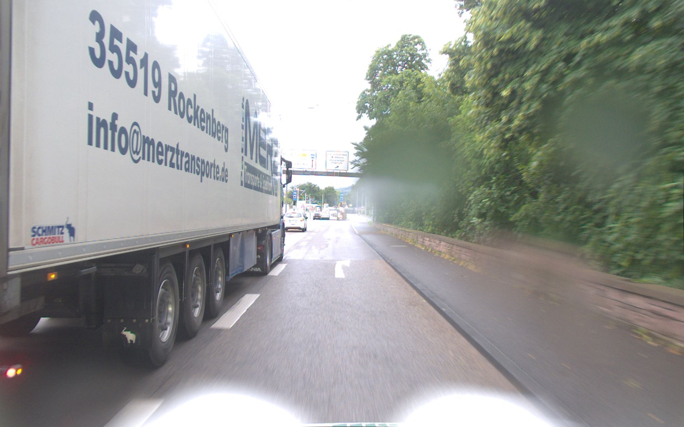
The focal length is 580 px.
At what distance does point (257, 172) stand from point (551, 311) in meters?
5.90

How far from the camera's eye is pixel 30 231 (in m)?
2.93

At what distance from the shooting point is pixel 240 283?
12.0m

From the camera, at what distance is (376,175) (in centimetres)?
4300

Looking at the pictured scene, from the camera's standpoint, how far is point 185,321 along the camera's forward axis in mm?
6424

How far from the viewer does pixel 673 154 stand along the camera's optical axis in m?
7.50

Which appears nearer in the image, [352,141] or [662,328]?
[662,328]

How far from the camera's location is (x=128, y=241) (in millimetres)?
4308

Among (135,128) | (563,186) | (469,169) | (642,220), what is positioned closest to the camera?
(135,128)

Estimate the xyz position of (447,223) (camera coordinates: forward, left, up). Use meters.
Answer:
(24.71, -4.31, -0.54)

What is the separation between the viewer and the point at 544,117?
11.8m

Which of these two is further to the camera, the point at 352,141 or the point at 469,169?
the point at 352,141

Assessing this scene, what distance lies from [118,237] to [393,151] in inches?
931

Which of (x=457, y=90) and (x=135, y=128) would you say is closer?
(x=135, y=128)

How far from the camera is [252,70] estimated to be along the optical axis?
10363mm

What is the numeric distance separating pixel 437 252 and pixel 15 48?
1867cm

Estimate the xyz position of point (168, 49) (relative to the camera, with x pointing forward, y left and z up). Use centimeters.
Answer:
(524, 163, 139)

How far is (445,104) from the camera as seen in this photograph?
25.0 m

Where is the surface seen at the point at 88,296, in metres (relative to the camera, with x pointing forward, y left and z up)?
(4.13, 1.86, -0.60)

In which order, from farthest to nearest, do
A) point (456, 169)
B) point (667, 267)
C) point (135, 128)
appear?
point (456, 169), point (667, 267), point (135, 128)

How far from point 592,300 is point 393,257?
10089mm

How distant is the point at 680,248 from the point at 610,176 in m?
2.06

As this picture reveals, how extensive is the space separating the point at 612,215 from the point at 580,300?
6.77 feet
